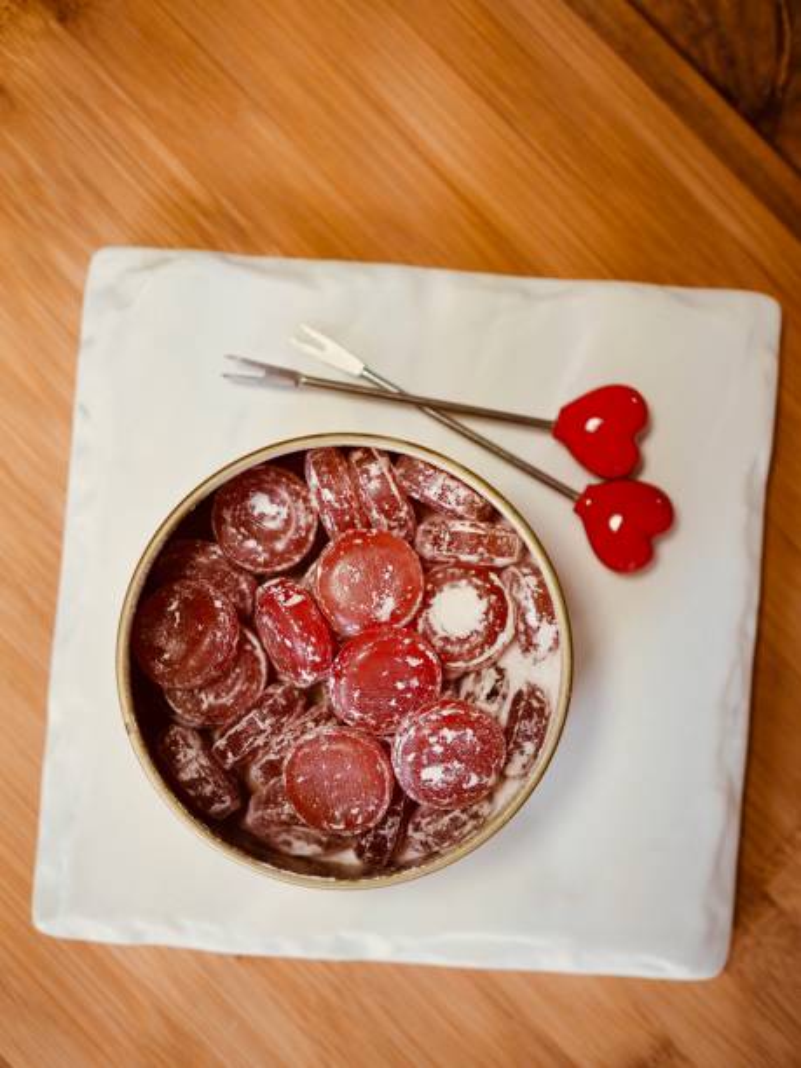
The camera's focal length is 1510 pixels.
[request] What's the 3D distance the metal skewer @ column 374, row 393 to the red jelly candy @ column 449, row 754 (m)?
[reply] 0.084 m
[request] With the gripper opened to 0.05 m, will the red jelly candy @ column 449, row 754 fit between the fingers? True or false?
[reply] True
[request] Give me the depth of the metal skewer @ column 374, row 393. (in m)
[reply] 0.342 m
